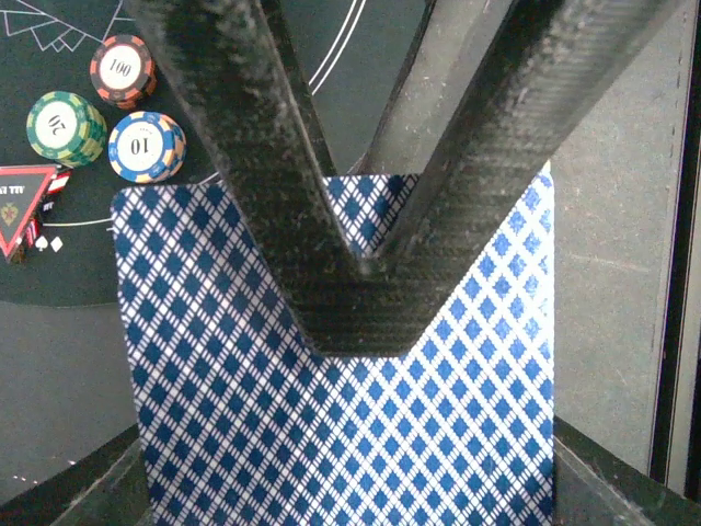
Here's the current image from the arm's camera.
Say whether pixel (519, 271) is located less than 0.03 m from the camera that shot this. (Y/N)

N

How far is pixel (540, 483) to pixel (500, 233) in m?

0.037

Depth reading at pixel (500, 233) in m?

0.065

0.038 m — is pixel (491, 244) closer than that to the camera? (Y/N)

N

